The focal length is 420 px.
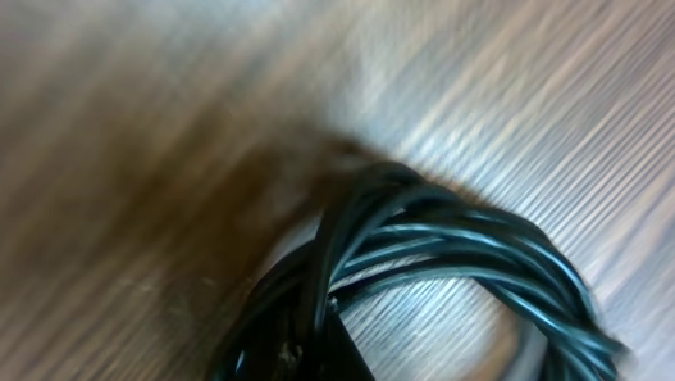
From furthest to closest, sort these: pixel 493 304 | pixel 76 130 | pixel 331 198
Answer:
pixel 493 304
pixel 331 198
pixel 76 130

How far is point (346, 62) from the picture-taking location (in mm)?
107

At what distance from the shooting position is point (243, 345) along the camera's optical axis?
11.4 centimetres

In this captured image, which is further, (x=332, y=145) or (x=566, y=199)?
(x=566, y=199)

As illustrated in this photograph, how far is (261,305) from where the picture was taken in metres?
0.11

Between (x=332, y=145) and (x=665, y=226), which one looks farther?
(x=665, y=226)

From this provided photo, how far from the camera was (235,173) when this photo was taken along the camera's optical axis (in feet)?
0.36

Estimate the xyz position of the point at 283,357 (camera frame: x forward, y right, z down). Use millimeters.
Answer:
(69, -9, 28)

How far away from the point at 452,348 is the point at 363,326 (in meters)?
0.03

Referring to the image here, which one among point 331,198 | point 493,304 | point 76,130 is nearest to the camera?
point 76,130

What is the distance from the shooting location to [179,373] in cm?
12.2

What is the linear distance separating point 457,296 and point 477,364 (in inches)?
1.17

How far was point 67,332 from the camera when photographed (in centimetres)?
11.1

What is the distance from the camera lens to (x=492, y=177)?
127 mm

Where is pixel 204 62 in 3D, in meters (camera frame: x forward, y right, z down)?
(0.099, -0.033, -0.031)

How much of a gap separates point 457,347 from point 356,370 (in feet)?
0.29

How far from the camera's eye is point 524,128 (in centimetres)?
12.4

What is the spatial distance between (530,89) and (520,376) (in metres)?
0.10

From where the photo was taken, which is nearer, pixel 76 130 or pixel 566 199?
pixel 76 130

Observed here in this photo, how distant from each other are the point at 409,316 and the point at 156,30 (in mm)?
109

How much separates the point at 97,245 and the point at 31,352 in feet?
0.12

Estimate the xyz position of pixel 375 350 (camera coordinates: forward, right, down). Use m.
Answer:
(0.136, 0.012, 0.051)

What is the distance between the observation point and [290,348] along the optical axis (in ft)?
0.24
